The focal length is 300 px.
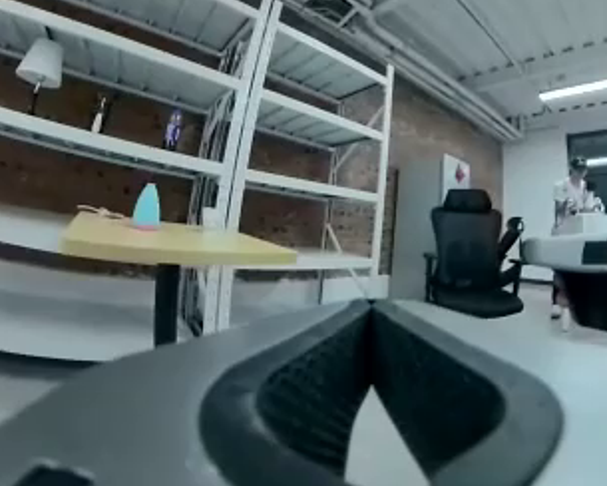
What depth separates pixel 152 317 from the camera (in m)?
1.70

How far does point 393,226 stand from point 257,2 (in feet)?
7.62

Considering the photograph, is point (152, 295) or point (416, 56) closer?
point (152, 295)

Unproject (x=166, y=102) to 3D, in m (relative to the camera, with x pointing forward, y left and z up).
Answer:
(1.668, 0.867, 0.790)

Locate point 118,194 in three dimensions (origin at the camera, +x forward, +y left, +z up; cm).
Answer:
(168.8, 108.4, 22.7)

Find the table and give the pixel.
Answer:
[168, 242]

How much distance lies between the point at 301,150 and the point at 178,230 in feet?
4.68

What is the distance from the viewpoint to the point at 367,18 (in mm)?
1928

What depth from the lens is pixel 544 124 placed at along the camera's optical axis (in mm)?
3609

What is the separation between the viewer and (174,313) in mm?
1033

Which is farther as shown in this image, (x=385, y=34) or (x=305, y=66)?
(x=385, y=34)

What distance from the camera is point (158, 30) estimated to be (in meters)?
1.53

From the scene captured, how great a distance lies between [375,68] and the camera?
257.3cm

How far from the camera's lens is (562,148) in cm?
347.6

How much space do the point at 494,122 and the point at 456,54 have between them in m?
1.46

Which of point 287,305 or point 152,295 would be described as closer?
point 152,295

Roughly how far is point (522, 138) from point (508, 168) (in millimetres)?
583

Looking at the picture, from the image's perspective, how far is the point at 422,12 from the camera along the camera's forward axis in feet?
6.75
